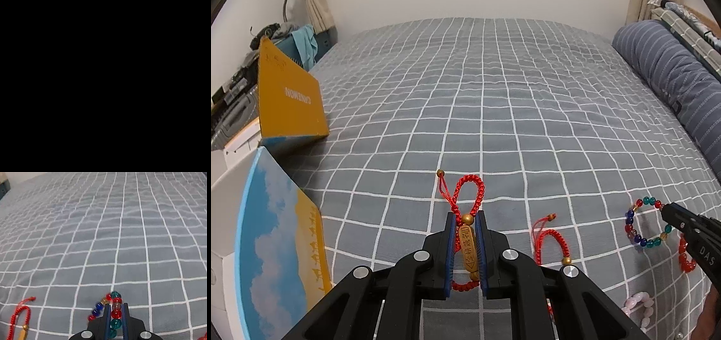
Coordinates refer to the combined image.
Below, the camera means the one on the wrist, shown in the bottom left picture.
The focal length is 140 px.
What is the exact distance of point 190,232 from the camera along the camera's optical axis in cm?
24.7

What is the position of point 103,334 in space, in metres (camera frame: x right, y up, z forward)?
(-0.001, -0.046, 0.072)

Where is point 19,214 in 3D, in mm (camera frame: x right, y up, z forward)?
(-382, 198, 530)

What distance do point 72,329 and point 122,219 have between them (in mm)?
254

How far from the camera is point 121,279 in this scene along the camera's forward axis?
7.50 inches

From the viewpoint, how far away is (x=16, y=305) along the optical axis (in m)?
0.190

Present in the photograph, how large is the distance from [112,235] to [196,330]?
22.1 cm

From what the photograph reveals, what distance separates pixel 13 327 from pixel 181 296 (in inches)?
9.73

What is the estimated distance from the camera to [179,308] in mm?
143

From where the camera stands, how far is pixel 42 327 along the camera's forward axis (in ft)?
0.512

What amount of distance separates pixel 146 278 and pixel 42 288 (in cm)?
16.2

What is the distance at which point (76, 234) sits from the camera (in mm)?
300

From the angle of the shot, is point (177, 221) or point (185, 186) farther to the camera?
point (185, 186)

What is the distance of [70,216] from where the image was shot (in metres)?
0.376

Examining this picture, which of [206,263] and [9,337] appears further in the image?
[206,263]

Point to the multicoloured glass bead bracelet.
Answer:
[115,314]

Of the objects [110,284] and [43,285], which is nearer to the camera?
[110,284]

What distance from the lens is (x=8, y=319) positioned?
17.2 cm
